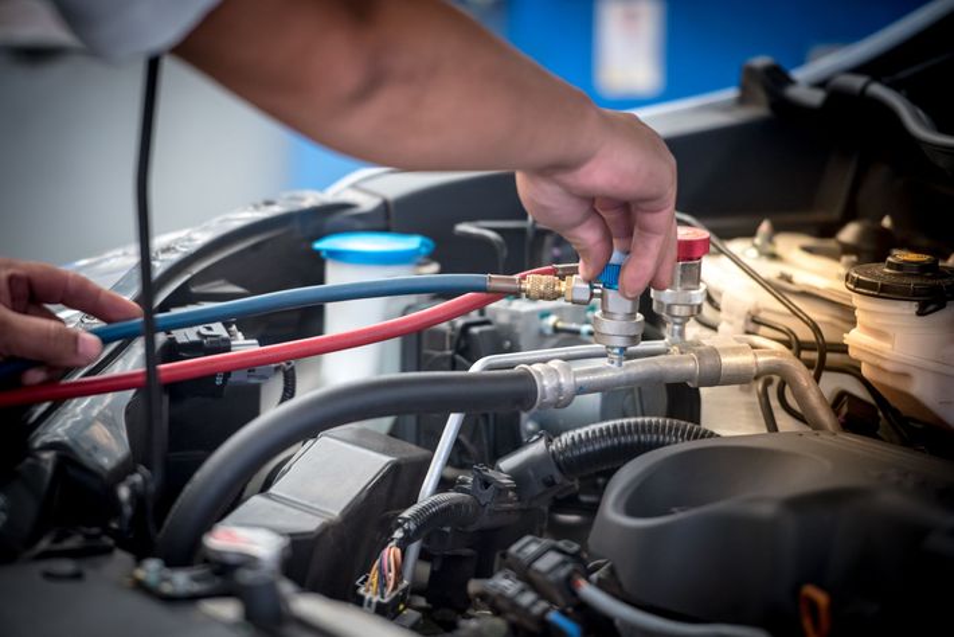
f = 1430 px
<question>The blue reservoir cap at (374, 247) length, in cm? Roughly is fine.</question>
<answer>My estimate is 10 cm.</answer>
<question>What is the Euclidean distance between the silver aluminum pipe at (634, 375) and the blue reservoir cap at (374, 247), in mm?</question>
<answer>~320 mm</answer>
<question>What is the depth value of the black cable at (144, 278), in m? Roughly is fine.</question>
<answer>Depth: 0.81 m.</answer>
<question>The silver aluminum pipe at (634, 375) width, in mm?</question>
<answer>Something like 24 mm.</answer>
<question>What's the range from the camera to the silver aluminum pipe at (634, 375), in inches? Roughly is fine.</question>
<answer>Estimated at 37 in.</answer>
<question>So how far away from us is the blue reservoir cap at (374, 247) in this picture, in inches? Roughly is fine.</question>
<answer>I'd say 46 in.</answer>
